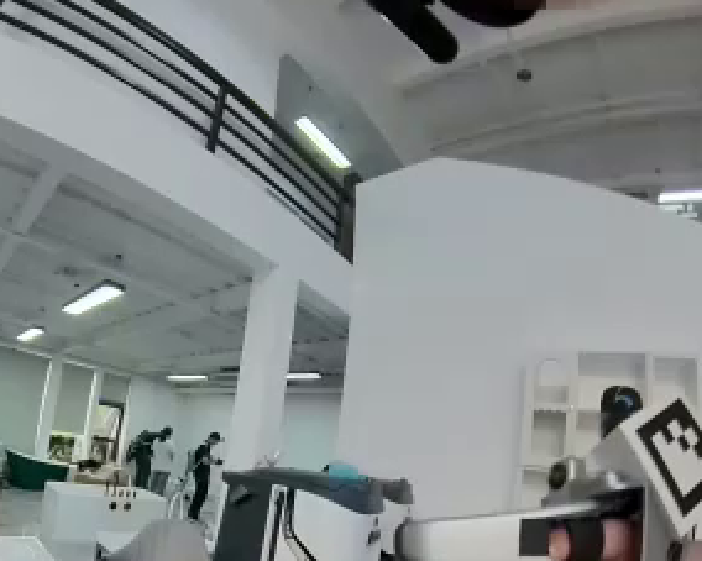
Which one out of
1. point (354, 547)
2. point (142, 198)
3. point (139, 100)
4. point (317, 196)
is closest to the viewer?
point (354, 547)

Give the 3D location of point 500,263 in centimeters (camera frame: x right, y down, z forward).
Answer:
(108.1, -15.4, 293.7)

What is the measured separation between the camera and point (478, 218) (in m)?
3.190

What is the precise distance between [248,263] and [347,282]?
1.096 meters

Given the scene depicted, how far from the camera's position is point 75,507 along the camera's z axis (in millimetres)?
2762

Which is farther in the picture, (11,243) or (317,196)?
(317,196)

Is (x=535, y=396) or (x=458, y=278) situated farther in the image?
(x=458, y=278)

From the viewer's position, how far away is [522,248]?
2913 mm

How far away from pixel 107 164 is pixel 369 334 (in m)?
2.278

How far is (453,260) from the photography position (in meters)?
3.125

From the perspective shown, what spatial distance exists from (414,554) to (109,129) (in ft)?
6.862

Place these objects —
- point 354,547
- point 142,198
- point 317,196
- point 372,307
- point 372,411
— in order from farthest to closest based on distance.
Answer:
point 317,196 → point 372,307 → point 372,411 → point 142,198 → point 354,547

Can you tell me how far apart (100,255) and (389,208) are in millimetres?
2595

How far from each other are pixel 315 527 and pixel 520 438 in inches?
61.67

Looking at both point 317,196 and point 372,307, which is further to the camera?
point 317,196

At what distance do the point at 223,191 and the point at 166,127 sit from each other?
496mm

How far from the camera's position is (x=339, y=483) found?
1.428 meters

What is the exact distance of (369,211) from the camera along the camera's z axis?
147.73 inches

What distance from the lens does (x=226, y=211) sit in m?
2.240

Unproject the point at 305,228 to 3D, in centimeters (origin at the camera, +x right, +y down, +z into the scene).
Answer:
(-33.4, -39.9, 298.2)

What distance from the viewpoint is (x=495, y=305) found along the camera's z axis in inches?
110.68

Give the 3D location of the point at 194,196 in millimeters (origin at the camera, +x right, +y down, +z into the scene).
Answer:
(-828, -507, 2033)

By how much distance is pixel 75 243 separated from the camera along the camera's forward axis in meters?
2.637
